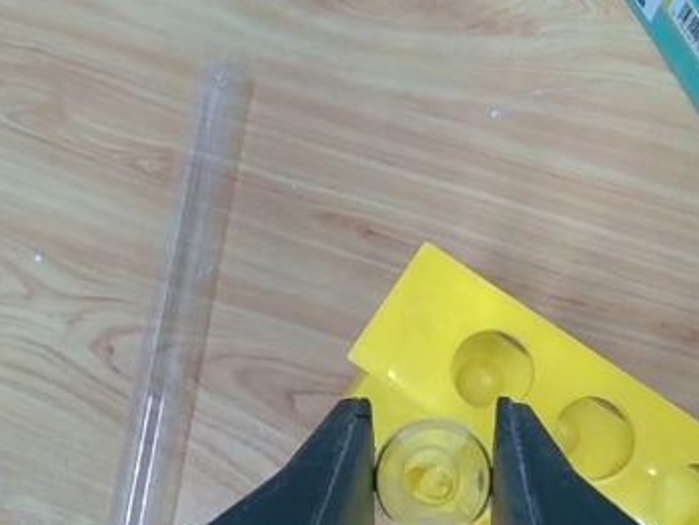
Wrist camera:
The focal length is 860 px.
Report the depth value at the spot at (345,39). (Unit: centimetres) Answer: 34.3 centimetres
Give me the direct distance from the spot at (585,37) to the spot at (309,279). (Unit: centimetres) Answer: 14.3 centimetres
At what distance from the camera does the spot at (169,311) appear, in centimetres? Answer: 32.9 centimetres
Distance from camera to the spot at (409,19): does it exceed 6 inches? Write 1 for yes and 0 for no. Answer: 1
